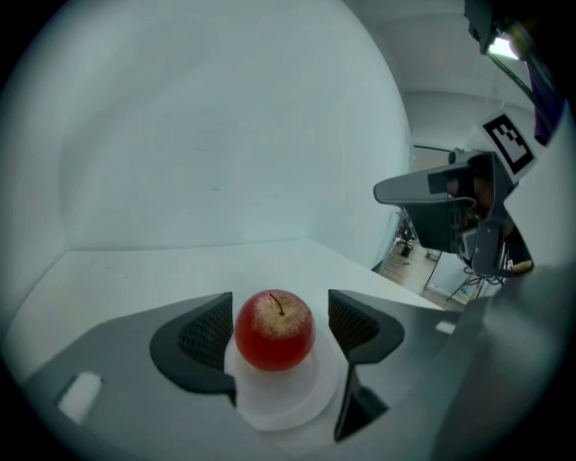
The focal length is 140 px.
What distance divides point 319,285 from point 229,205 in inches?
11.74

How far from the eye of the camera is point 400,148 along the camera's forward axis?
101.8 cm

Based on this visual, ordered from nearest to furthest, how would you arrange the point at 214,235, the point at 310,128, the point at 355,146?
the point at 214,235 → the point at 310,128 → the point at 355,146

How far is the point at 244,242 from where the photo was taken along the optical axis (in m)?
0.402

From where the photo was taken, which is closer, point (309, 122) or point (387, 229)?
point (309, 122)

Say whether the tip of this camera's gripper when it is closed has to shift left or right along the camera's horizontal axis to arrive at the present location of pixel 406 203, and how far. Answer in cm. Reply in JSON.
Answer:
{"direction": "right", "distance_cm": 11.5}

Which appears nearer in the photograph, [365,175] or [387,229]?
[365,175]

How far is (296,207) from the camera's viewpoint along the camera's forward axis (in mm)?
486

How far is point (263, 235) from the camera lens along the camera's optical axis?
0.441 metres

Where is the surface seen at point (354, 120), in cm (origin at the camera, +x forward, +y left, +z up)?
(51.7, -32.4, 53.4)

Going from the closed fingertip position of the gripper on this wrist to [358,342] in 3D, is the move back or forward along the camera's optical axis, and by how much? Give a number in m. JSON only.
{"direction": "back", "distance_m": 0.055}

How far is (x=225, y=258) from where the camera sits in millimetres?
310

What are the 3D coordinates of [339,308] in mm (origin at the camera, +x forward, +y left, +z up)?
(73, -32, -48)

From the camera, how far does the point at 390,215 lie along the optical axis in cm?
126.9

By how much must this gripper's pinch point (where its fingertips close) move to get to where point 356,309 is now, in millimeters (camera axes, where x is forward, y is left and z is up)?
(-51, -27, 13)

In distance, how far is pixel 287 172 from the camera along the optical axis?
1.356ft

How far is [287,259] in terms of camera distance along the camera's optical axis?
363 millimetres

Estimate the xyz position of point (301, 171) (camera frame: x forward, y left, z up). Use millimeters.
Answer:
(445, -49, 200)

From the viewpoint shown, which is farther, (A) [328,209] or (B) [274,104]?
(A) [328,209]

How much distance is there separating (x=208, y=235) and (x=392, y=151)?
1.429 metres

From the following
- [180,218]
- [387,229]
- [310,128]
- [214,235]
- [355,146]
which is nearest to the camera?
[180,218]

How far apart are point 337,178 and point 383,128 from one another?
694mm

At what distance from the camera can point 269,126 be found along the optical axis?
0.324 m

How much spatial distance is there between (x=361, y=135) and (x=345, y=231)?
548 millimetres

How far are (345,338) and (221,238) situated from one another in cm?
36.7

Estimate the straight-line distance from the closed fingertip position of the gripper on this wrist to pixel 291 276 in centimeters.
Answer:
19.4

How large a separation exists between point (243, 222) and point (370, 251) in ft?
4.134
